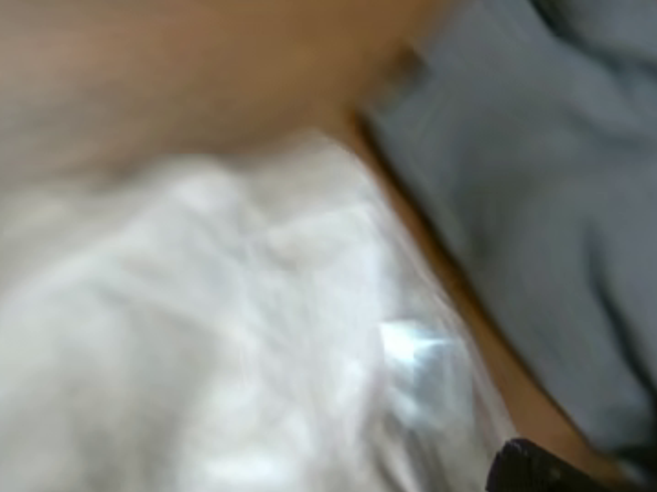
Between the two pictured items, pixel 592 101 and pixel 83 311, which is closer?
pixel 83 311

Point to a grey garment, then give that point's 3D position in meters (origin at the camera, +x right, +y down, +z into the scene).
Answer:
(604,158), at (0.169, -0.054, 0.397)

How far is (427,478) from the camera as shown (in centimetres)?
32.3

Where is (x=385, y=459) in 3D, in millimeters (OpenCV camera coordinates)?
(28, 109, 308)

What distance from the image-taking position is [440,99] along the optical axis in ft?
1.068

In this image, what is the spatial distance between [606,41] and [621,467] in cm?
27.4

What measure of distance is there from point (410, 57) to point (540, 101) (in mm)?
96

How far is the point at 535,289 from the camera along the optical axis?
0.368m

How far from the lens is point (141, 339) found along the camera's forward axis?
0.758 feet

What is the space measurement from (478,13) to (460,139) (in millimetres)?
68

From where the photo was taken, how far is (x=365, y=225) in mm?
297

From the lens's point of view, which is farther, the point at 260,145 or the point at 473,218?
the point at 473,218

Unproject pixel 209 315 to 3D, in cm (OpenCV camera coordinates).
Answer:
(-5.1, 3.0, 24.9)

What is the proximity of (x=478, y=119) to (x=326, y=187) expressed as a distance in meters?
0.109

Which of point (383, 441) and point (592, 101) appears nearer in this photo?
point (383, 441)

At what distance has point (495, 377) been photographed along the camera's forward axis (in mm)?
357

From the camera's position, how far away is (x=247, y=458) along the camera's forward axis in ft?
0.854

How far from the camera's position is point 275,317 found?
0.268 m
